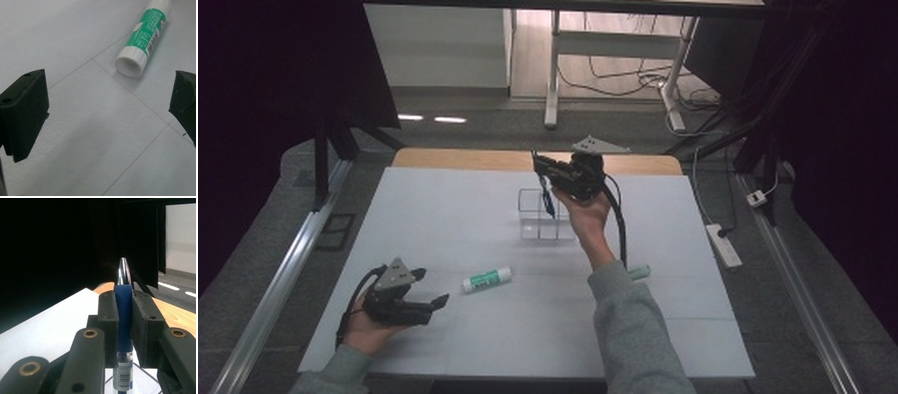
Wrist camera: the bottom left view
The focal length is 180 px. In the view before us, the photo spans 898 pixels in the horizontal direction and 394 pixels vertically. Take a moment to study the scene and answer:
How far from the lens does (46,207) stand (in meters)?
0.95

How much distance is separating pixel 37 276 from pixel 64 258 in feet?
0.68

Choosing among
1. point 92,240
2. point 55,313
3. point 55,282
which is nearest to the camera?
point 55,313

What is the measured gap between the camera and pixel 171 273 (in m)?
1.79

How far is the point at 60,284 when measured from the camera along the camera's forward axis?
44.70 inches

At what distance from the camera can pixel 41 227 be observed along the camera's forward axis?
0.97 m

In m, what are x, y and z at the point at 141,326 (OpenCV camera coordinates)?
(0.019, 0.014, 0.078)

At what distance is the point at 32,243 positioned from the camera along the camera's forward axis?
3.147 ft

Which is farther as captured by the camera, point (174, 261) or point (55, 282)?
point (174, 261)

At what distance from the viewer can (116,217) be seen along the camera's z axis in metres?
1.26

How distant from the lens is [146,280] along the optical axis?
1.43 meters

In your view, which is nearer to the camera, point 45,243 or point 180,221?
point 45,243

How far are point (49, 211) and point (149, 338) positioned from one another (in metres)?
1.05

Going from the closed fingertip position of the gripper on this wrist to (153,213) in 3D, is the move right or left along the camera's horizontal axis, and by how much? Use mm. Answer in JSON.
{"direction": "right", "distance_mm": 346}

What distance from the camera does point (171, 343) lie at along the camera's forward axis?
0.204ft

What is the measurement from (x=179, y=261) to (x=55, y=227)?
1212 mm

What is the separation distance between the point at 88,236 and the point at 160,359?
3.921ft

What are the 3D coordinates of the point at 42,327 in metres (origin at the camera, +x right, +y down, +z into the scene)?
(-0.136, 0.078, 0.447)

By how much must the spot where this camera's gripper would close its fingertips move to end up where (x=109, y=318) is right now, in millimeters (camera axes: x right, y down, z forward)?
(-10, 3, -35)

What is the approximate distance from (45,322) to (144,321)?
0.42m

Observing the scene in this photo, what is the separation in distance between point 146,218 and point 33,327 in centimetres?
104.6

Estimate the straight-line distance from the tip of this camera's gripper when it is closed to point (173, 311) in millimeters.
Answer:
352

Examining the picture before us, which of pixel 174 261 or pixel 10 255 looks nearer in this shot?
pixel 10 255

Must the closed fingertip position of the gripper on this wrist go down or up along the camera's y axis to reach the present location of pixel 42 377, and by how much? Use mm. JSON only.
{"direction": "down", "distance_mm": 17}

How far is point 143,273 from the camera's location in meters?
1.41

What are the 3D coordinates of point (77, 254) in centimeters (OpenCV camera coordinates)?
(-13.4, -26.9, 116.8)

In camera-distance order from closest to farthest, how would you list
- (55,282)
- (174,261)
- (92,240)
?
(55,282) → (92,240) → (174,261)
